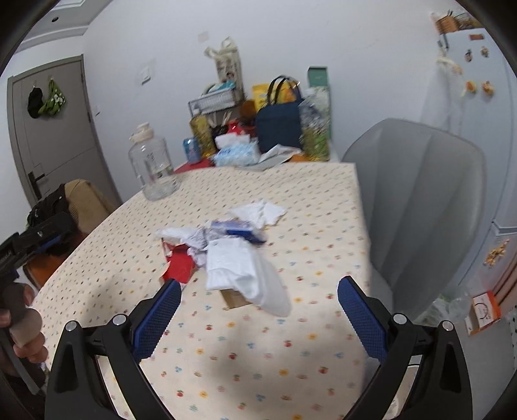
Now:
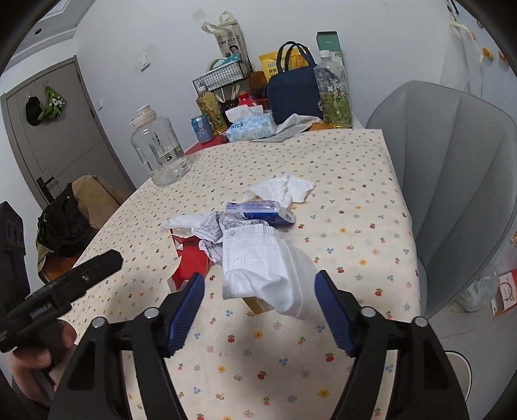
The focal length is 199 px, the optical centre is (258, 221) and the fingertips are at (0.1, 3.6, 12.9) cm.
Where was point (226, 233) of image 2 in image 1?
[210, 243]
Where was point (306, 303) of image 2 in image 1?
[269, 298]
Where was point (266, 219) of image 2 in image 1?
[242, 235]
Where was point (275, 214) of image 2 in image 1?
[250, 232]
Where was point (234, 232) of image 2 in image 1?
[217, 243]
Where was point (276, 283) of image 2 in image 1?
[246, 278]
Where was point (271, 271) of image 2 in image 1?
[243, 271]
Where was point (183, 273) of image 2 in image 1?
[171, 275]
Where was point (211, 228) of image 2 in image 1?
[198, 239]
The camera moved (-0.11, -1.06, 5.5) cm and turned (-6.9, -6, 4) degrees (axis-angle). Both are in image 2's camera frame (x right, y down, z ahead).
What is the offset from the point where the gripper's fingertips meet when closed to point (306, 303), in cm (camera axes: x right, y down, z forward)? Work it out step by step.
Same point in image 1: (269, 298)
Lens distortion: too large to triangulate
Depth ≈ 13.4 cm
Right of the camera ≈ 3.5 cm
Down from the camera ≈ 6.0 cm
Offset = (right, down, depth) - fingertips = (3.5, 6.0, 13.4) - (0.1, 3.6, 12.9) = (3.4, 2.4, 0.5) cm
Between the fingers? no
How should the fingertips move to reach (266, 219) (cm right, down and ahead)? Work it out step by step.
Same point in image 1: (242, 235)
Lens distortion: small
With the camera's turn undone = (242, 235) rotated by (6.9, 6, -4) degrees = (263, 211)
Parallax in y = 211 - 219 = -8 px, too small to triangulate
Depth ≈ 21.8 cm
Right of the camera = (x - centre x) × depth / focal length = (266 - 258) × 21.8 / 199 = 0.9 cm
Down from the camera = (y - centre y) × depth / focal length = (219 - 221) × 21.8 / 199 = -0.2 cm
Offset = (right, down, depth) - fingertips = (0.9, -0.2, 21.8) - (0.1, 3.6, 12.9) = (0.8, -3.8, 8.9) cm
Between the fingers? no
